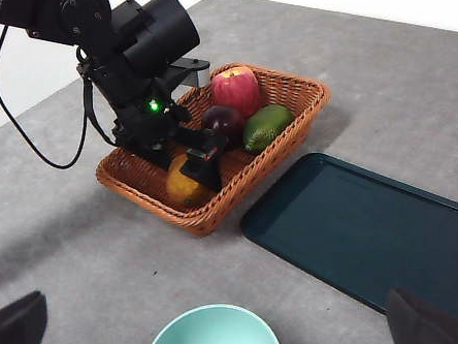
**In the left-right direction, how far is the dark teal plate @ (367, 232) from the fingers?**
Around 166 mm to the right.

**Ignoring left-right and up-down, how far ahead of the fingers along the tool axis is the dark teal plate?**
Estimated 358 mm.

